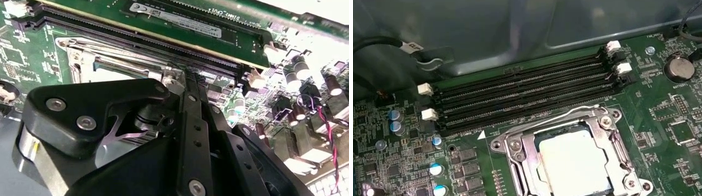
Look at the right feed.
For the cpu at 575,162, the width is 4.4 cm.
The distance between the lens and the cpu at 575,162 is 17.0 cm.
